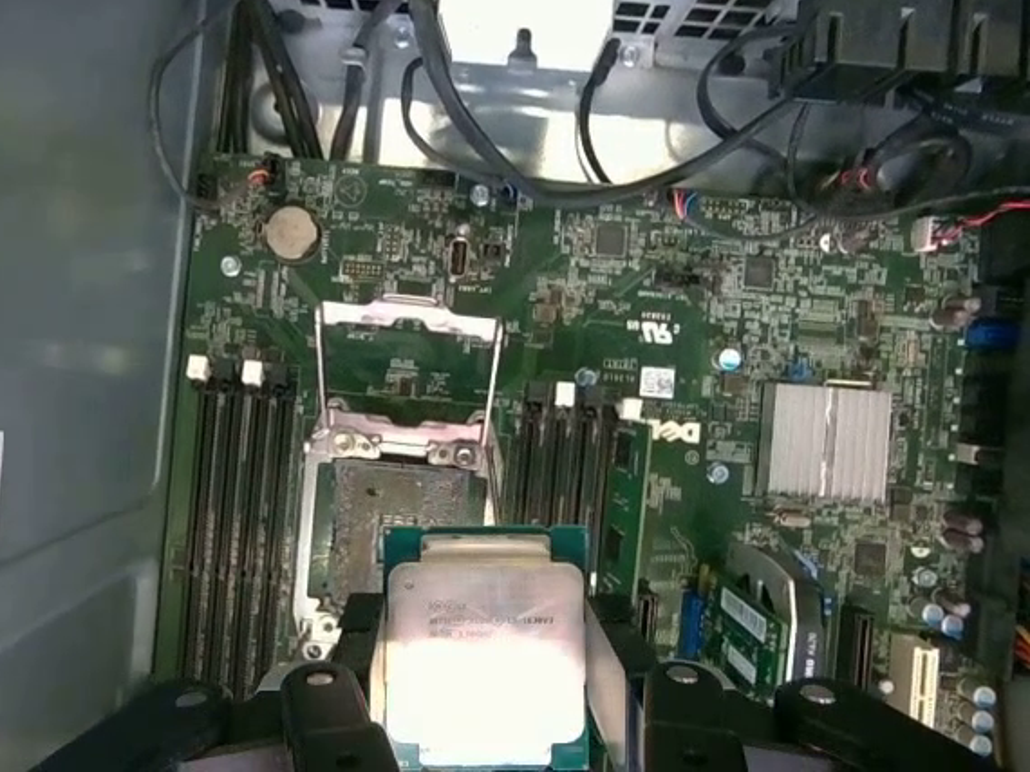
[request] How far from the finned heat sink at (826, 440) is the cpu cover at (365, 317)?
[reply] 17.5cm
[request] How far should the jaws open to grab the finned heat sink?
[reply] 4.6cm
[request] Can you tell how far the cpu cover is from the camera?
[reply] 23.4cm
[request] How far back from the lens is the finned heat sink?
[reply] 26.4cm
